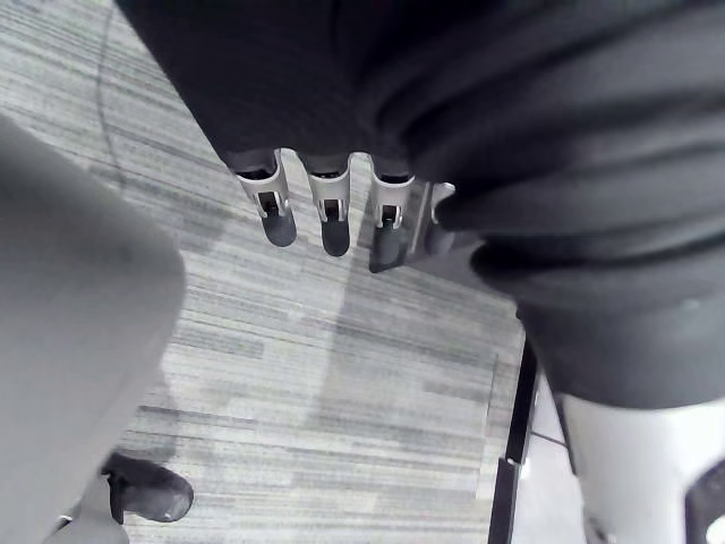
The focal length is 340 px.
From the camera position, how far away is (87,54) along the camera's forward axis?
51.8 cm

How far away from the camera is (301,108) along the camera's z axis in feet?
0.256

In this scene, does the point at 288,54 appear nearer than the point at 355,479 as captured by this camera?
Yes

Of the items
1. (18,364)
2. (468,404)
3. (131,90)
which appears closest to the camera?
(18,364)

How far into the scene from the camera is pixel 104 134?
517 mm

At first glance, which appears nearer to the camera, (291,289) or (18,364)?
(18,364)

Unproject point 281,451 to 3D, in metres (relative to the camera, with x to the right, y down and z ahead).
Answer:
(-0.148, 0.276, 0.567)

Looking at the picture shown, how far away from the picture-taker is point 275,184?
0.138 meters

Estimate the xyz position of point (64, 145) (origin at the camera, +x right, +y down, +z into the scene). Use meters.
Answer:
(-0.451, -0.204, 0.499)

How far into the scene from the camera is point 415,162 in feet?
0.242

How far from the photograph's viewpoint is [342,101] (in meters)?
0.073

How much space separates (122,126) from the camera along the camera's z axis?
0.526m

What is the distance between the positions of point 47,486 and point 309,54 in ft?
0.261

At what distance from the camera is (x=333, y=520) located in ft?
1.927

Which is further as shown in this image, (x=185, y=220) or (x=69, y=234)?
(x=185, y=220)

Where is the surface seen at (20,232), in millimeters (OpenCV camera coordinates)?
(-44, -7, 43)

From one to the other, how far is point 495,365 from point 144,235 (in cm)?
75.1

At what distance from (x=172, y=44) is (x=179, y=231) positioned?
1.772 feet

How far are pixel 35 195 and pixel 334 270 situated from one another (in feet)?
1.895

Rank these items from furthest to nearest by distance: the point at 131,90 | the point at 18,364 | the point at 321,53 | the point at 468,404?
the point at 468,404, the point at 131,90, the point at 321,53, the point at 18,364

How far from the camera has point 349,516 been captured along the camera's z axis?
597mm

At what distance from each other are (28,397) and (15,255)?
18 mm
